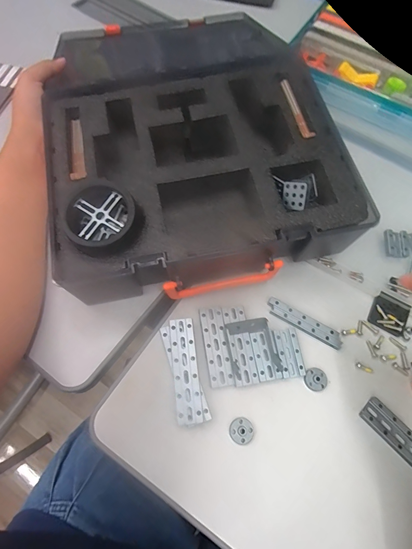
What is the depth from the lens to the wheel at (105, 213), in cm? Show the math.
Edge pixels: (64, 217), (136, 217)
True span across the line of sight ~ 6.4 cm
Span in pixels = 136 - 64 = 72 px
Focal length ~ 300 px
Distance from the camera = focal length * true span / span in pixels = 300 * 6.4 / 72 = 26.7 cm
